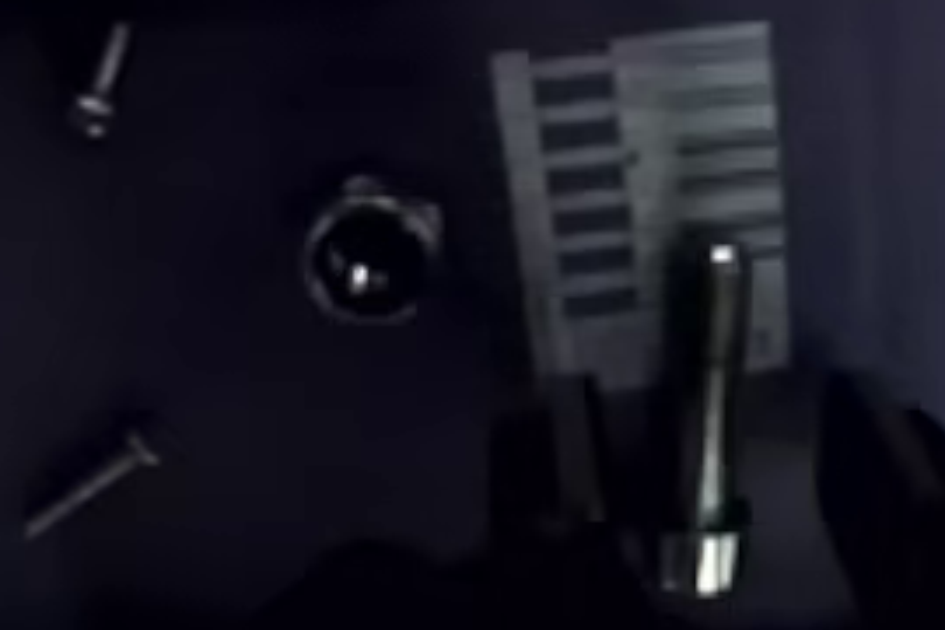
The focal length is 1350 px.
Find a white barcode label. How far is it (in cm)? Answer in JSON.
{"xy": [638, 120], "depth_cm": 17.1}
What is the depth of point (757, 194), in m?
0.175
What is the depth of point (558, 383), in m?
0.179
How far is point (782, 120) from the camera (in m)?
0.171
